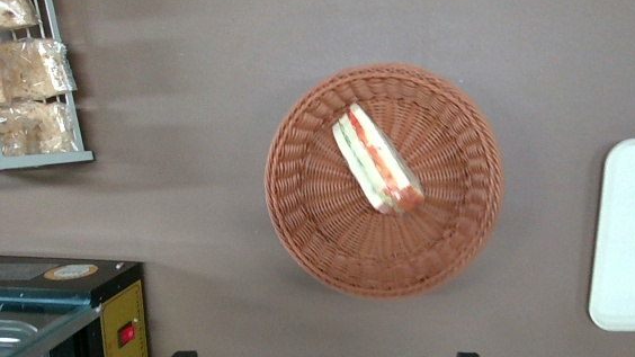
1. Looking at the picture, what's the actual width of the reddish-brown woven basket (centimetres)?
29.0 cm
